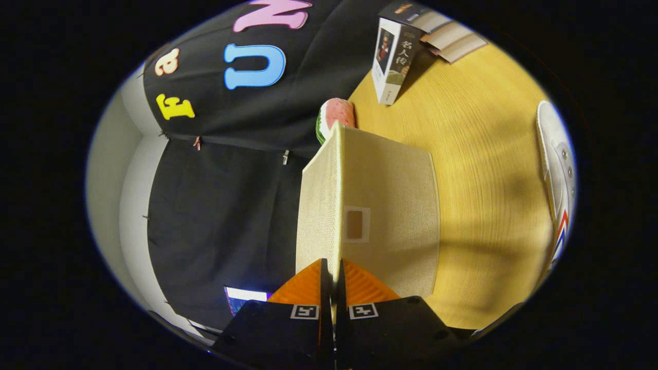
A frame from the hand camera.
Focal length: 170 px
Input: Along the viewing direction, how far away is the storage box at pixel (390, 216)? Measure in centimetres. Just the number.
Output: 17.2
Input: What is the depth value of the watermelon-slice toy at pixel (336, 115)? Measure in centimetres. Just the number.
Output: 50.4
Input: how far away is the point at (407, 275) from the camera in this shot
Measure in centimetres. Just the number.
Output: 16.7
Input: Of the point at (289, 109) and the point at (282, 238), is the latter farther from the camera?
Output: yes
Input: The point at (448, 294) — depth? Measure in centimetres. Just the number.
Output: 16.3
